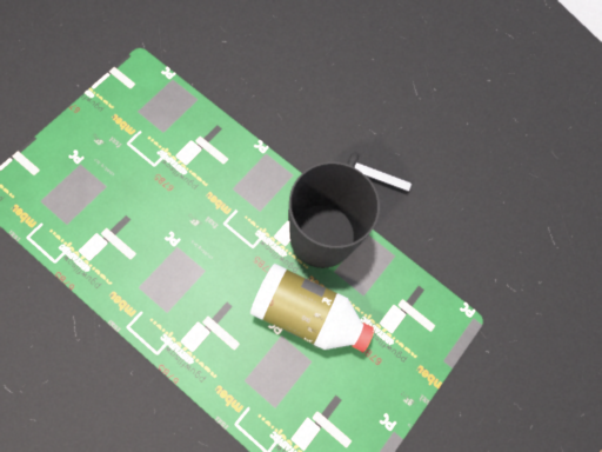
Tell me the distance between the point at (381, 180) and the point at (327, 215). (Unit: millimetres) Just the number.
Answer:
85
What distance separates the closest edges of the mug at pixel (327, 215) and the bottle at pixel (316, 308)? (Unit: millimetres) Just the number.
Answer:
22
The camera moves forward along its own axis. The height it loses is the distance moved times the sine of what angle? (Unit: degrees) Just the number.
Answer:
72
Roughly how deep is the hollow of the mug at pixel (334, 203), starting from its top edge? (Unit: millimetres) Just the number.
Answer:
115
